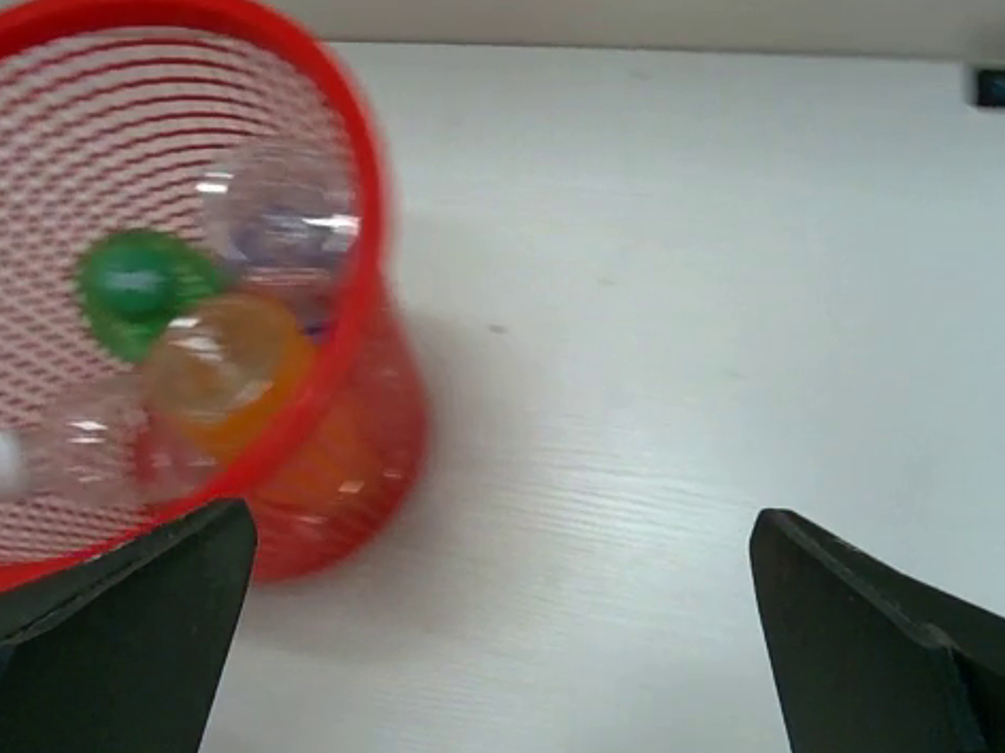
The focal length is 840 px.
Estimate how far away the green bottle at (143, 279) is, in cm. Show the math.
True size ~ 6.1 cm
Opposite edges: (89, 325), (187, 243)
Apparent size = sqrt((187 - 89)**2 + (325 - 243)**2) = 128 px
Distance from the camera = focal length * true size / apparent size = 840 * 6.1 / 128 = 40.0 cm
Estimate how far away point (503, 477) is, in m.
0.485
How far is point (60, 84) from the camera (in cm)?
38.7
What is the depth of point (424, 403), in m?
0.504
